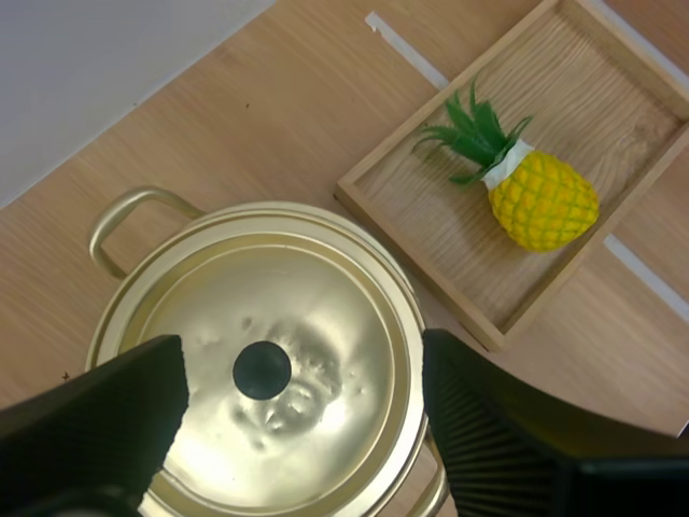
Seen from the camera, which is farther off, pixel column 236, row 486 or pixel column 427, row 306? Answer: pixel column 427, row 306
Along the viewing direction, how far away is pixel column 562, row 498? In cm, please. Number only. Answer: 5.3
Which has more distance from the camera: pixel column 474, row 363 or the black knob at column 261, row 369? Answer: black knob at column 261, row 369
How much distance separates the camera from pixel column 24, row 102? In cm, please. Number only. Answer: 28.3
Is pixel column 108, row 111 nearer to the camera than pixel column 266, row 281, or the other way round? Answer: pixel column 266, row 281
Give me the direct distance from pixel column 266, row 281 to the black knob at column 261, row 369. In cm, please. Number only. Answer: 4.6
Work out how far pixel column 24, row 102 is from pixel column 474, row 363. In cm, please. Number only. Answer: 34.0
